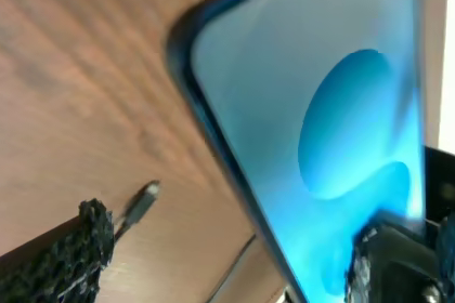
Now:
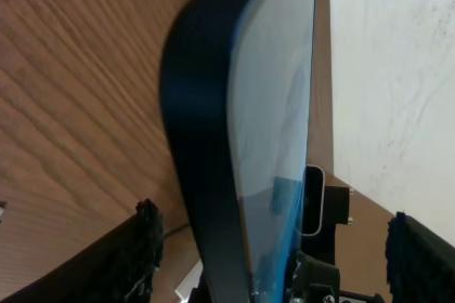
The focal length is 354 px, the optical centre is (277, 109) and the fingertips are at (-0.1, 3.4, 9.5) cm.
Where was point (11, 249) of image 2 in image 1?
[160, 224]
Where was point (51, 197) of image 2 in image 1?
[192, 179]
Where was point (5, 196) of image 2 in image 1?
[159, 175]
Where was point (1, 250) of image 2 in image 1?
[153, 224]
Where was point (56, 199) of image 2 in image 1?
[196, 181]
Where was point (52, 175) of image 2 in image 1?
[194, 159]
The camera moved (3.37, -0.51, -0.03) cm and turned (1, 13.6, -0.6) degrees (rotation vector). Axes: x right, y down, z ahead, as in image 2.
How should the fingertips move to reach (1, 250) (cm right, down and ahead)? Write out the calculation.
Match in image 1: (153, 224)
Lens distortion: too large to triangulate
Estimated depth ≈ 24.8 cm
Right of the camera ≈ -19.6 cm
Down from the camera ≈ 10.0 cm
From the fingertips = (right, down, depth) − fingertips = (-19.6, 10.0, 24.8) − (-0.1, 3.4, 9.5) = (-19.5, 6.6, 15.3) cm
Would closing now pinch that exact spot? no
